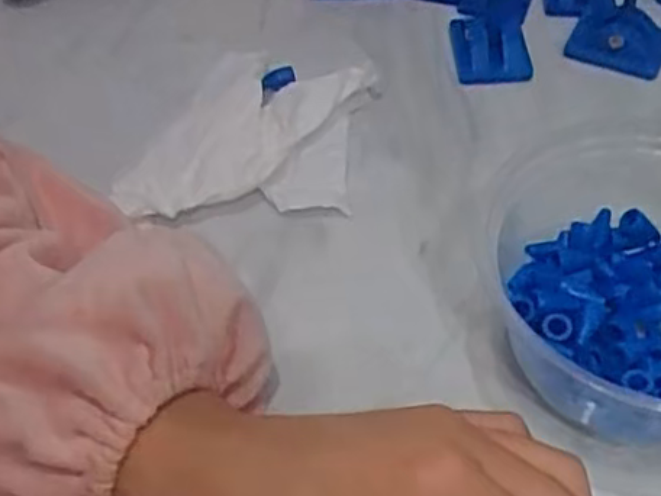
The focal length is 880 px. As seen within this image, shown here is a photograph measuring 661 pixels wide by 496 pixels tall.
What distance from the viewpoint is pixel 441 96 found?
41.7 centimetres

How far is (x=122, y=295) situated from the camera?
0.257 m

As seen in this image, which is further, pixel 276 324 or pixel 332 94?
pixel 332 94

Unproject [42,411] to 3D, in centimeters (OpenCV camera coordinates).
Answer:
(-8.0, 4.5, 24.3)

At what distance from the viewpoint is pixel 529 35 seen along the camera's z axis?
42.9cm

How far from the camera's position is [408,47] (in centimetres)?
44.1

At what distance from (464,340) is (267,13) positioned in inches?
8.32

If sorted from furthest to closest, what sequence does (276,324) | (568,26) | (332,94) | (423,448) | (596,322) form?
(568,26) → (332,94) → (276,324) → (596,322) → (423,448)

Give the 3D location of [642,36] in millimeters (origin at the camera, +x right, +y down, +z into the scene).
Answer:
(147, -99, 419)

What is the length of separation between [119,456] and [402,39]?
27.5 cm

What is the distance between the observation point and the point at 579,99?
40.7 cm

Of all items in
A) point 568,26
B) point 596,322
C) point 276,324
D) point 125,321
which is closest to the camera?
point 125,321

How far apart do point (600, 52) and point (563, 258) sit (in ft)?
0.475

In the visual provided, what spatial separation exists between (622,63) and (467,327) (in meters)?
0.167

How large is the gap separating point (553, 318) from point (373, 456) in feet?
0.322

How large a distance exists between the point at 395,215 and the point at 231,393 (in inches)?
4.60

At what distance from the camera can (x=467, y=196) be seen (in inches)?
14.79

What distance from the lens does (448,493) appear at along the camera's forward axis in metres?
0.221

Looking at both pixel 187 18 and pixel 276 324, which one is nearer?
pixel 276 324

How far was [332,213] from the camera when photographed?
0.364 meters

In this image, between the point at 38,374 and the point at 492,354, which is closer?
the point at 38,374

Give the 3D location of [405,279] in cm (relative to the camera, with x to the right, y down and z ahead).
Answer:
(2.9, 1.2, 34.6)

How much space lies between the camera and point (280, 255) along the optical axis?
0.354 meters
